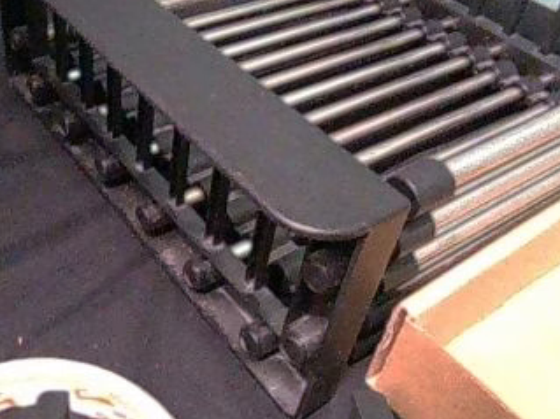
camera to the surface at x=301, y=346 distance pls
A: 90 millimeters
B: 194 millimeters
B: 194 millimeters
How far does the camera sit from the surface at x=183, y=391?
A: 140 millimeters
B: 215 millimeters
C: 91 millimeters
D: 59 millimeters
B: 215 millimeters
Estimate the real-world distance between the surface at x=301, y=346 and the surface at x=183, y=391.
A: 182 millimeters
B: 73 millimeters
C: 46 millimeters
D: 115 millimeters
C: 46 millimeters
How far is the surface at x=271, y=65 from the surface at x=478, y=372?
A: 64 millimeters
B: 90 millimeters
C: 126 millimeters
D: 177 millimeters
D: 177 millimeters
